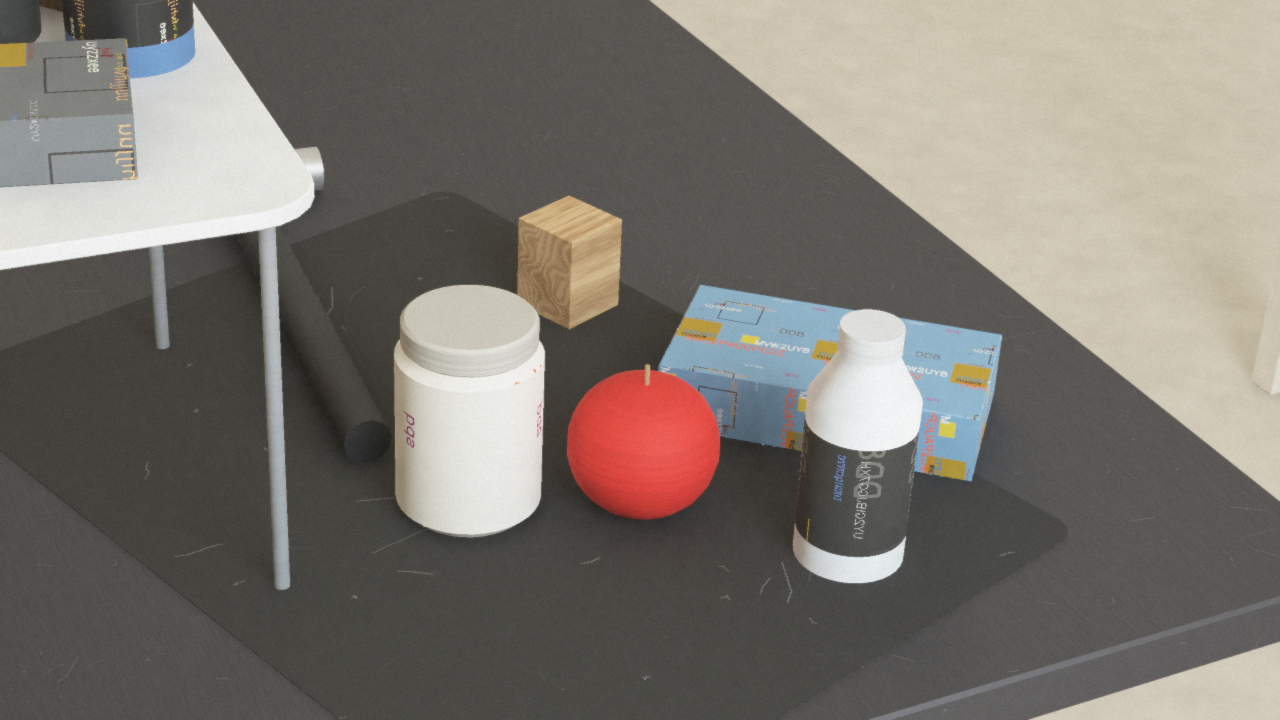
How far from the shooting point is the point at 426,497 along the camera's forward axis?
43.22 inches

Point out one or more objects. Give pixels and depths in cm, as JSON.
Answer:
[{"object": "block", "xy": [569, 261], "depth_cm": 126.6}, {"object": "bottle", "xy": [858, 454], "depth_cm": 105.6}]

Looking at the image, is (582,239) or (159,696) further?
(582,239)

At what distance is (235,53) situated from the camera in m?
1.60

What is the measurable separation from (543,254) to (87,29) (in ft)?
1.06

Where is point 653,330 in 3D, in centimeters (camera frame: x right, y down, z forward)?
(0.8, -1.7, 129.0)

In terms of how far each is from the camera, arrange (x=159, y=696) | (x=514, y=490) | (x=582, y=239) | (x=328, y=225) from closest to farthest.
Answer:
1. (x=159, y=696)
2. (x=514, y=490)
3. (x=582, y=239)
4. (x=328, y=225)

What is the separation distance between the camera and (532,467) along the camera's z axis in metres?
1.11

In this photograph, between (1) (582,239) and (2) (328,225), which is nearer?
(1) (582,239)

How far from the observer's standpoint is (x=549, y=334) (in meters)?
1.28

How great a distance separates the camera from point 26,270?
1.32 meters

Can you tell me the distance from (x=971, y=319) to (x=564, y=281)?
23.7 centimetres

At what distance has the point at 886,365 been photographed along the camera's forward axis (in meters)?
1.05

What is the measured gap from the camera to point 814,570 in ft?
3.60

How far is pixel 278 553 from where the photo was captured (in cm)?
105.8

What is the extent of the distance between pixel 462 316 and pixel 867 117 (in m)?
2.12

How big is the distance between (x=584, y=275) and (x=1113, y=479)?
0.31m

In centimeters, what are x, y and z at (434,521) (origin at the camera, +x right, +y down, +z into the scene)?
(-9.8, 7.7, 110.2)
